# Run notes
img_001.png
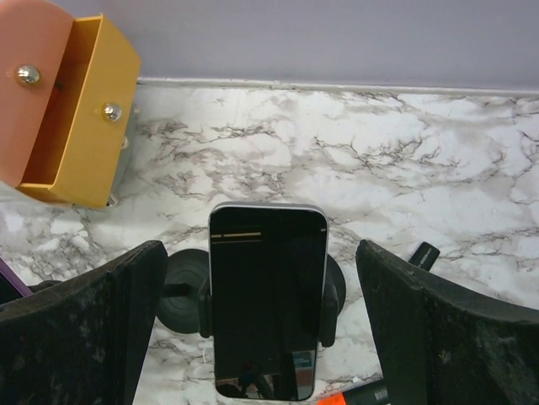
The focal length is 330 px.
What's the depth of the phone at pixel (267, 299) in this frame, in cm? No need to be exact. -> around 21 cm
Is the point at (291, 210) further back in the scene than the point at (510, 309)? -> yes
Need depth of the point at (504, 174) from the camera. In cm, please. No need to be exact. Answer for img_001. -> around 43 cm
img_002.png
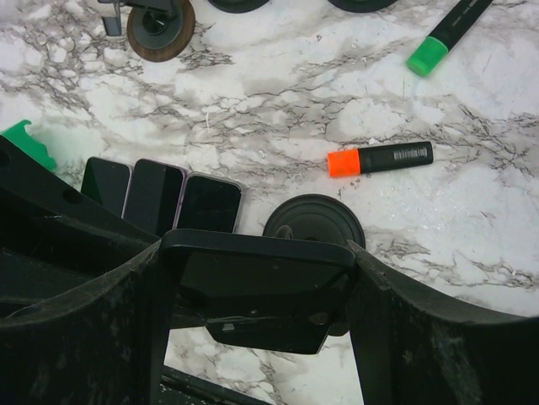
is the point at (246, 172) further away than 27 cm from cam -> yes
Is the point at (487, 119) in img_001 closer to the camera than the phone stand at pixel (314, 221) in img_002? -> no
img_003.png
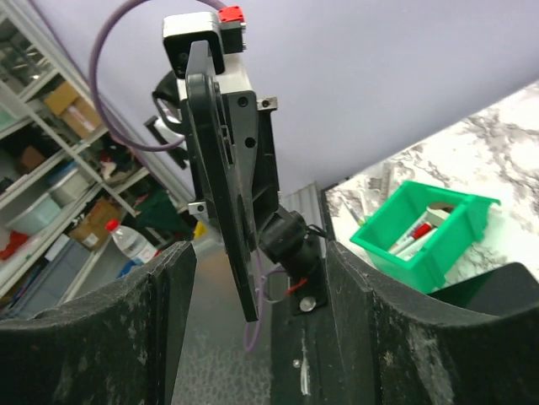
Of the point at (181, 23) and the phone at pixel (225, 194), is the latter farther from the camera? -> no
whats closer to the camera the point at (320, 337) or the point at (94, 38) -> the point at (320, 337)
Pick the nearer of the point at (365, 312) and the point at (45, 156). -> the point at (365, 312)
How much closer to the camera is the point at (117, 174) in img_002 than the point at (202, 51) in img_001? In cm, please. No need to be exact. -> 8 cm
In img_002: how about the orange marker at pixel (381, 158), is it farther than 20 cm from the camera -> yes
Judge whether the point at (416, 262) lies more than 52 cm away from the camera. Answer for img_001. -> no
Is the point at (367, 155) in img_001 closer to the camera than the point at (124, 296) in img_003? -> no
